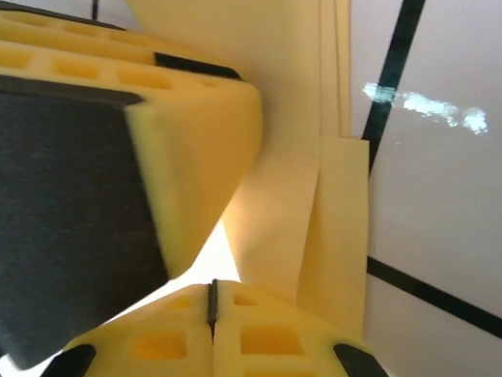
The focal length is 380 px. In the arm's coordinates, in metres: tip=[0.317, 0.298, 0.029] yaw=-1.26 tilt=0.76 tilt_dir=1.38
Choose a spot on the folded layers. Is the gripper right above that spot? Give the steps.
Folded layers: at (282, 122)
Going straight down, the gripper lands at: (251, 281)
Offset right in the image ≈ 0.011 m
Offset up in the image ≈ 0.044 m
Image right, in the arm's axes = (cos(yaw), sin(yaw)) = (cos(-1.26), sin(-1.26)) = (0.306, -0.952)
Image up, in the arm's axes = (-sin(yaw), cos(yaw)) = (0.952, 0.306)
Move = offset right × image right + offset up × image up = 0.011 × (0.306, -0.952) + 0.044 × (0.952, 0.306) = (0.045, 0.003) m
New position = tip + move = (0.317, 0.298) + (0.045, 0.003) = (0.362, 0.301) m
Length of the move = √(0.045² + 0.003²) = 0.045 m
Lined up (within 0.02 m)? 0.045 ≥ 0.02, so no
